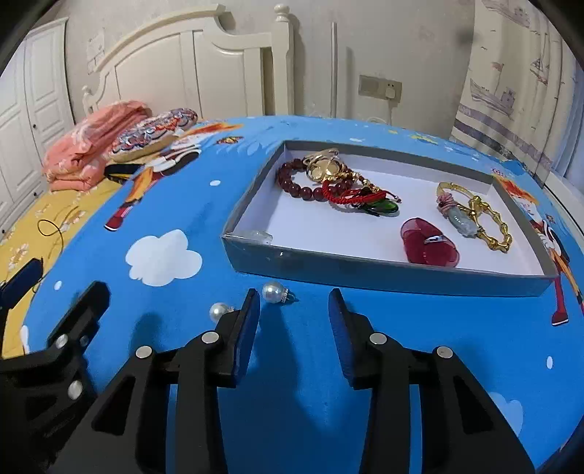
(1) how far is the surface at 200,284 from the surface at 324,148 in real life
Use centimetres.
Solution: about 19.6 centimeters
(2) farther from camera: the surface at 240,173 than the surface at 362,68?
Solution: no
(3) So how far away from us is the surface at 200,284 in this picture? Use centimetres.
Solution: about 14.5 centimeters
